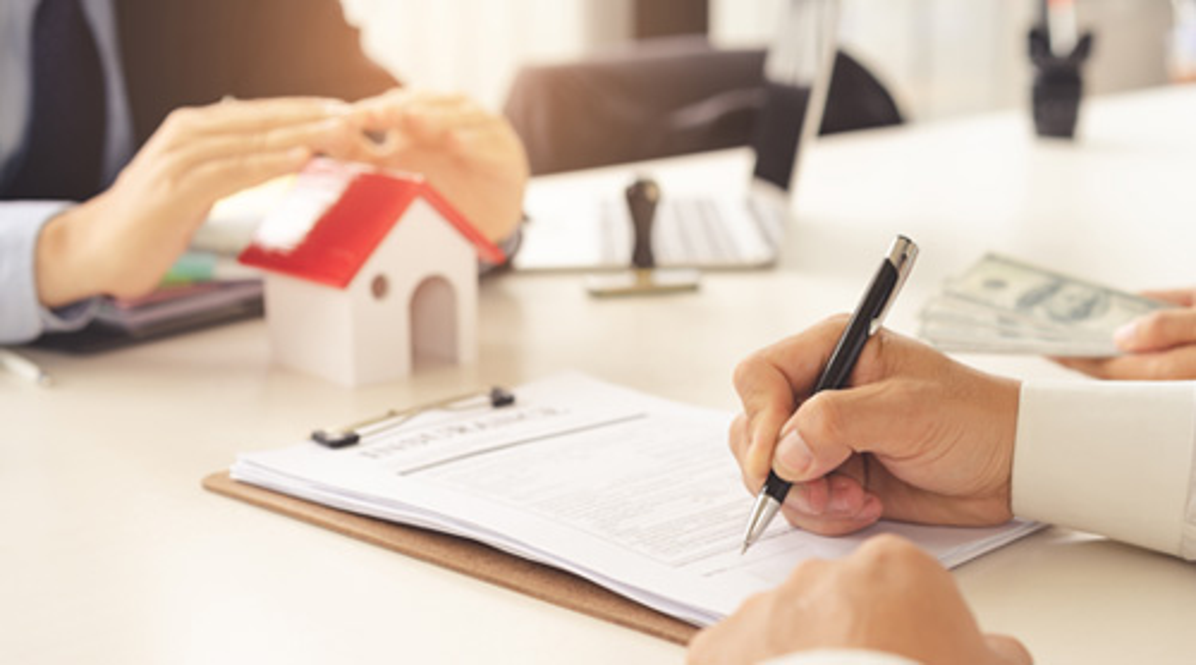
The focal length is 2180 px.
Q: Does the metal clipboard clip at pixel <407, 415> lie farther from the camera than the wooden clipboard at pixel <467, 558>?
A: yes
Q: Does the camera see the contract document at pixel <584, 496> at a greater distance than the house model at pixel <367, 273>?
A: no
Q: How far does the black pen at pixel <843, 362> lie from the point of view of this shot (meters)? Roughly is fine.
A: Estimated at 0.84 m.
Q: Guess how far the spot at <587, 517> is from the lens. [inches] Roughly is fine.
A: 33 in or so.
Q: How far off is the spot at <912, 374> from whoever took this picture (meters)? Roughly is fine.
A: Depth: 0.84 m.
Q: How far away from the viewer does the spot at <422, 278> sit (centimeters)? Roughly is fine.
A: Approximately 107 cm.
